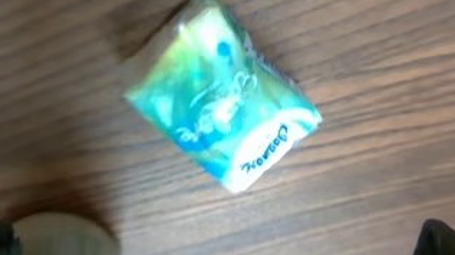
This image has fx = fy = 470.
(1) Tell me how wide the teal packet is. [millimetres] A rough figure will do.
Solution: about 47 millimeters
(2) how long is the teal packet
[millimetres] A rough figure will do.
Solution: about 73 millimeters
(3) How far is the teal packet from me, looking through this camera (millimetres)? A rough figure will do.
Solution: about 178 millimeters
